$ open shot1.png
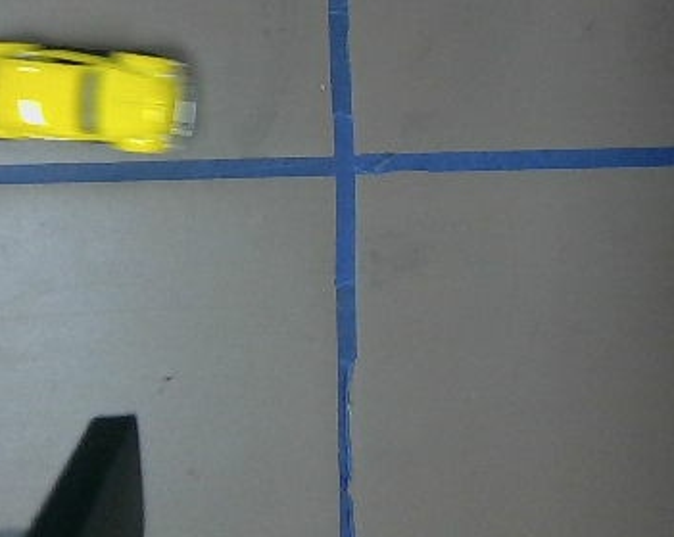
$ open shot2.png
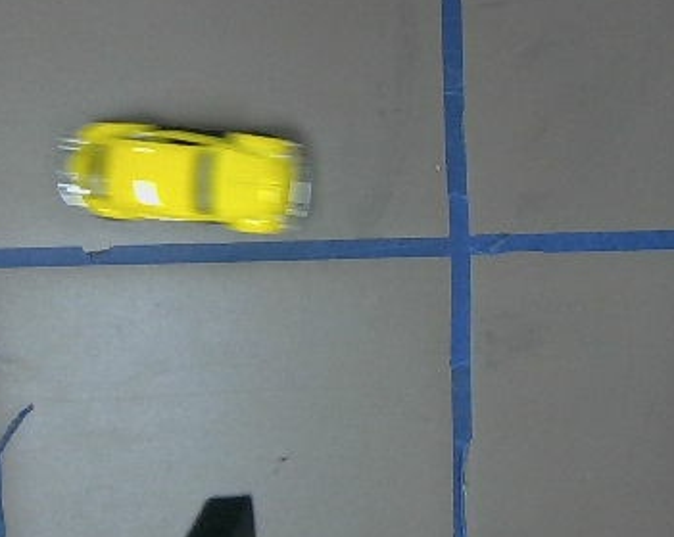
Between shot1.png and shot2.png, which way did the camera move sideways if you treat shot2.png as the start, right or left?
Right.
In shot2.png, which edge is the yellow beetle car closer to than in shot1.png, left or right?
Right.
